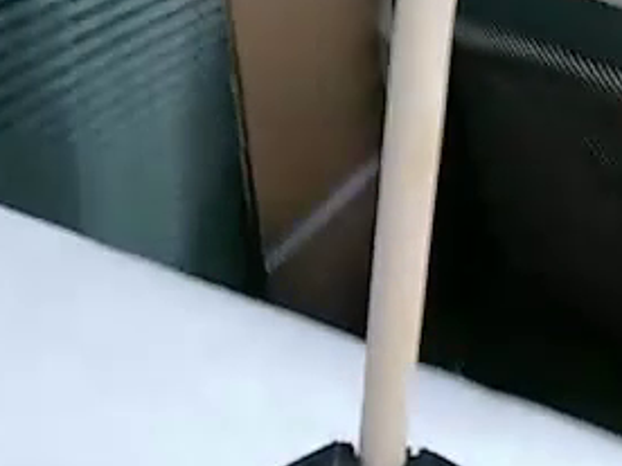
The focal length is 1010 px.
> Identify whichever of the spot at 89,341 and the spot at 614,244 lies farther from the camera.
The spot at 614,244
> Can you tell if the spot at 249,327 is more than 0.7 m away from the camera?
No
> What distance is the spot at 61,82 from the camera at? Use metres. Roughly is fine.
Approximately 1.06 m
